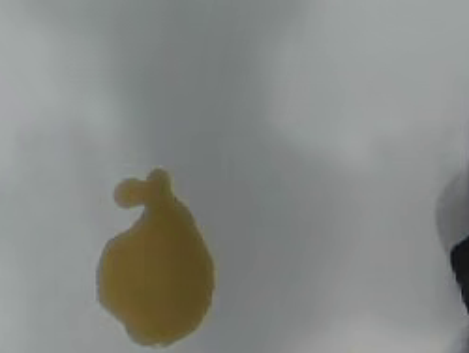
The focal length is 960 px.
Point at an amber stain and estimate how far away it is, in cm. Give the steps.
Position in the image: (156, 267)
Edge pixels: (98, 287), (199, 236)
Size in the image = sqrt((199 - 98)^2 + (287 - 236)^2) = 113 px
True size: about 4.0 cm
Distance = focal length * true size / size in the image = 960 * 4.0 / 113 = 34.0 cm
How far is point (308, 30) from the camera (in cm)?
31.1
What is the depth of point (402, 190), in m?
0.298
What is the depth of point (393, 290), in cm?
29.7
